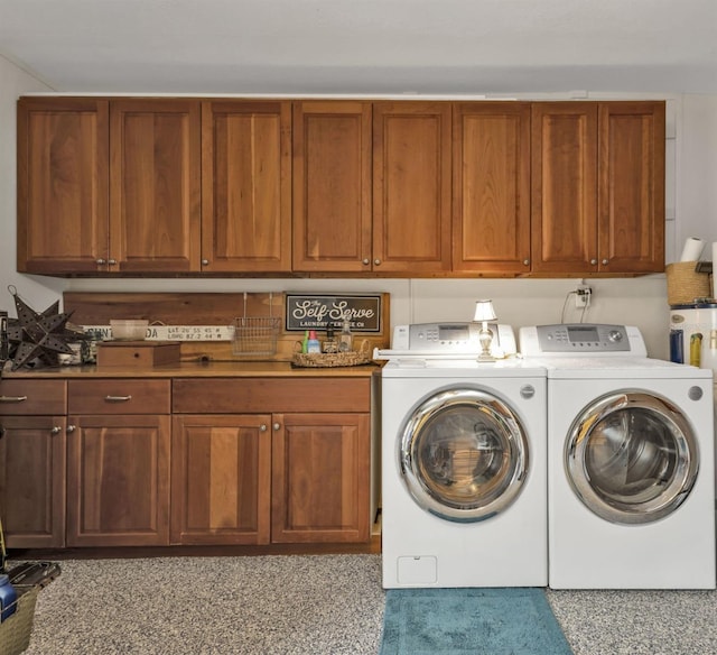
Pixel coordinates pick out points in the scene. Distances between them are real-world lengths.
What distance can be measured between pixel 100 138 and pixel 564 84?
2.46 meters

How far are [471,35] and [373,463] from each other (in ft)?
6.80

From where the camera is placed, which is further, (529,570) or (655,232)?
(655,232)

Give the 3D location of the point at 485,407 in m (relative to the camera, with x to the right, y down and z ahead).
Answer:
(0.52, 0.33, 2.25)

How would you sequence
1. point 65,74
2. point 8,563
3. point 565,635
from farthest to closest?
point 65,74 > point 8,563 > point 565,635

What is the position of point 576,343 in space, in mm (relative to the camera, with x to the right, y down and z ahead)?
(1111, 83, 2816)

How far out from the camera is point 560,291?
3152mm

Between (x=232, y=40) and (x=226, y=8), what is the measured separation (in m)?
0.26

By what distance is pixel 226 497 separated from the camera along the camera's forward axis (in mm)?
2482

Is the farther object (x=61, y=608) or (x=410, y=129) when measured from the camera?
(x=410, y=129)

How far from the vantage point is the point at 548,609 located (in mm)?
2092

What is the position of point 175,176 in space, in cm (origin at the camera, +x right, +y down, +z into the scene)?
(-93, -76, 280)

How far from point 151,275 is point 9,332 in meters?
0.74

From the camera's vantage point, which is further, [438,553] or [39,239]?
[39,239]

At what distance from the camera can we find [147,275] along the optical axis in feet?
9.88

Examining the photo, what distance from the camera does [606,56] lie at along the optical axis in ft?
8.79

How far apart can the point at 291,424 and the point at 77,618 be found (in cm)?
108

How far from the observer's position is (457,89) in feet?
10.0

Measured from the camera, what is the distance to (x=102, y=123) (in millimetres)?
2781

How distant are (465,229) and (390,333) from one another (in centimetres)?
72

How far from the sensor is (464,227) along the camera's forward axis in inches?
111

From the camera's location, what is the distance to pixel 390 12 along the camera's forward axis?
2.30 metres

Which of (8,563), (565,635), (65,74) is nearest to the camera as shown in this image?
(565,635)
